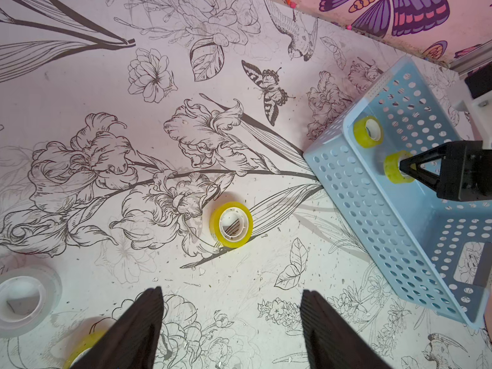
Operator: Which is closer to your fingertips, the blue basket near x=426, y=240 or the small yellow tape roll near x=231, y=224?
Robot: The small yellow tape roll
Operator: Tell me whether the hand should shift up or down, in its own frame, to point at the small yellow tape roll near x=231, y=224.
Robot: Down
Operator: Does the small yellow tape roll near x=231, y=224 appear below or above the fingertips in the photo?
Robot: Above
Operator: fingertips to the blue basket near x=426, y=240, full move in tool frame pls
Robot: Right 13.2 inches, down 6.5 inches, forward 8.8 inches
